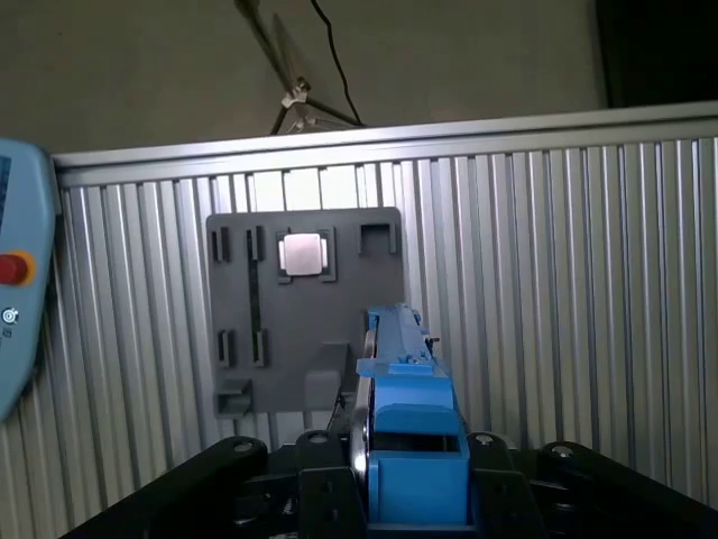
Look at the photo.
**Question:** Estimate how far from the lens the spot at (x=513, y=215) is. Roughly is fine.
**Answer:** 47 cm

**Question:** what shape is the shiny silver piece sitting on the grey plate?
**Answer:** it's a flat square with slightly rounded corners.

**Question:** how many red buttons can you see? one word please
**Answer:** one

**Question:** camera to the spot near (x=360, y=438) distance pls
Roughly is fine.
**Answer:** 11 cm

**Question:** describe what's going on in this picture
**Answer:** a gripper at the bottom of the view is holding a blue plastic part above a ribbed metal table. a dark grey fixture plate lies on the table, and part of a light blue control device shows at the left edge. beyond the table there's a plain floor with a metal stand and a black cable.

